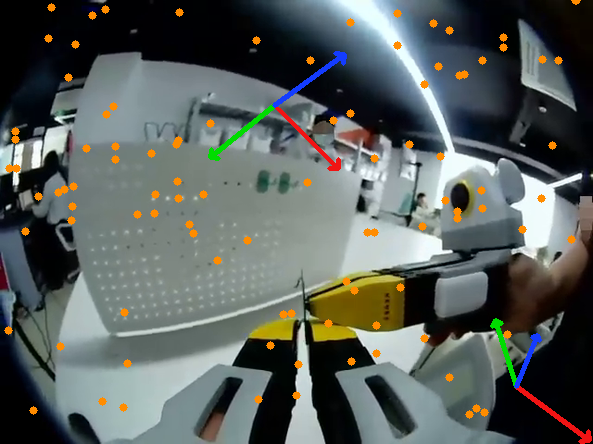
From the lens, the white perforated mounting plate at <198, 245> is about 0.324 m away.
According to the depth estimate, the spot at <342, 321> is 0.086 m from the camera.
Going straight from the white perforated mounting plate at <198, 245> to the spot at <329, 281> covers 0.457 m.
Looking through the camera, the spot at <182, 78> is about 1.767 m away.
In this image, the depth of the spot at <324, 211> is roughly 0.520 m.
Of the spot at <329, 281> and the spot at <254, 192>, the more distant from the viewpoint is the spot at <329, 281>.
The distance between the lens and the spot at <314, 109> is 2.765 m.
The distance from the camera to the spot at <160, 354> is 0.246 m.
